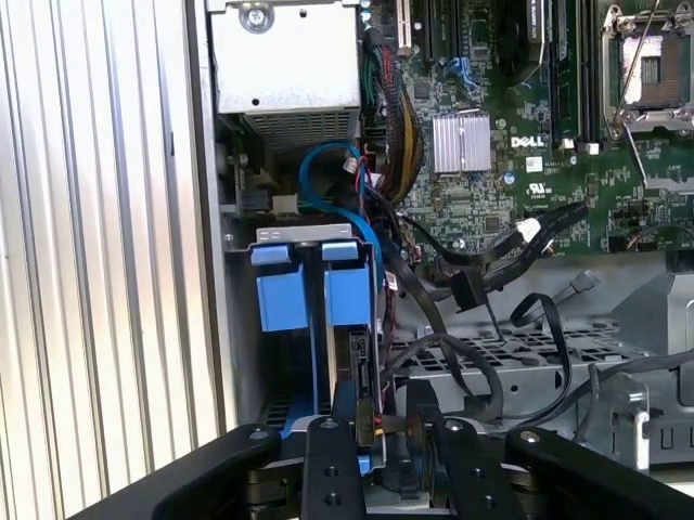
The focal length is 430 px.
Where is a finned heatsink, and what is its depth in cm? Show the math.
Location: (461, 144)
Edge pixels: (460, 112), (462, 171)
Apparent span = sqrt((462 - 460)^2 + (171 - 112)^2) = 59 px
Real span ≈ 4.5 cm
Distance = focal length * real span / apparent span = 430 * 4.5 / 59 = 32.8 cm
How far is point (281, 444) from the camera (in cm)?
10.9
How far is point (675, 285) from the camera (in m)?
0.263
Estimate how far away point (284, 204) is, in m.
0.249
